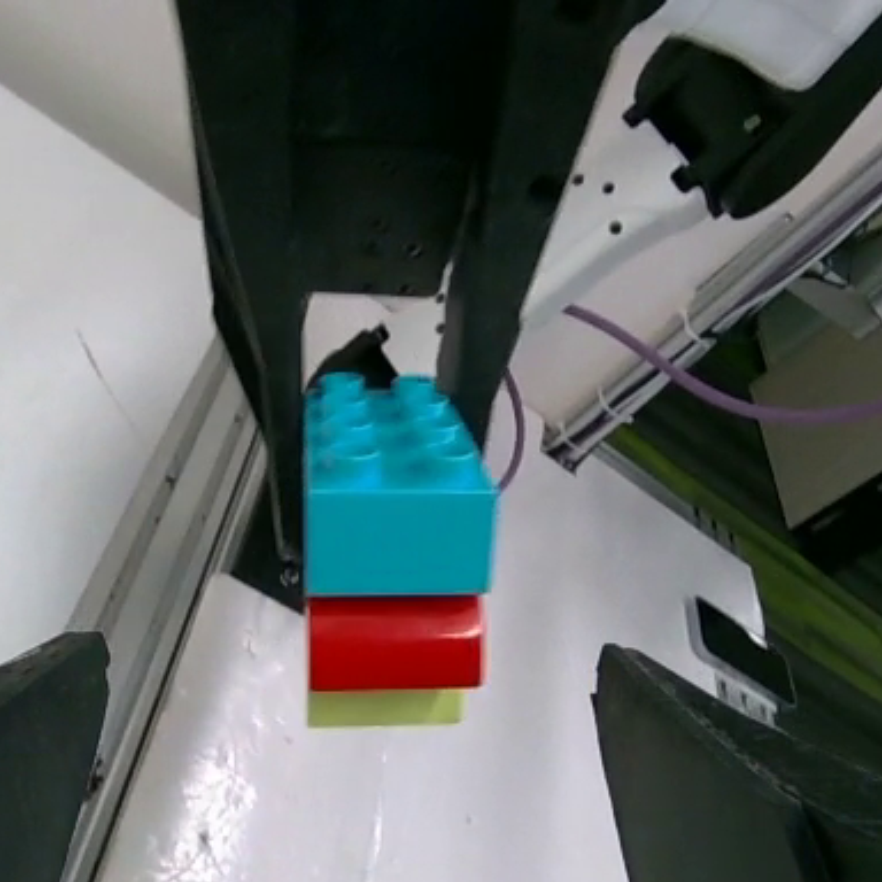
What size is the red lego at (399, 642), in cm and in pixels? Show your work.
Actual size ≈ 3.0 cm
Edges: (311, 644), (483, 642)
Size in the image = √((483 − 311)² + (644 − 642)²) = 172 px
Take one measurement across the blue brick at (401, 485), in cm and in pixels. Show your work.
Actual size ≈ 3.1 cm
Edges: (306, 485), (492, 485)
Size in the image = 492 − 306 = 186 px
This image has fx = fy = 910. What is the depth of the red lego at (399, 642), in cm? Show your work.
Distance = focal length × actual size / size in the image = 910 × 3.0 / 172 = 15.9 cm
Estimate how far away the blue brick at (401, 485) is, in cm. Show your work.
Distance = focal length × actual size / size in the image = 910 × 3.1 / 186 = 15.2 cm
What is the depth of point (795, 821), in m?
0.08
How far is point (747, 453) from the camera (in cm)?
381.6
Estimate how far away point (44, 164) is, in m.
0.70
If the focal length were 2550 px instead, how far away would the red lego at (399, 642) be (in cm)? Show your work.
Distance = focal length × actual size / size in the image = 2550 × 3.0 / 172 = 44.5 cm
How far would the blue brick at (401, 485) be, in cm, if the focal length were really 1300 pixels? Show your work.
Distance = focal length × actual size / size in the image = 1300 × 3.1 / 186 = 21.7 cm
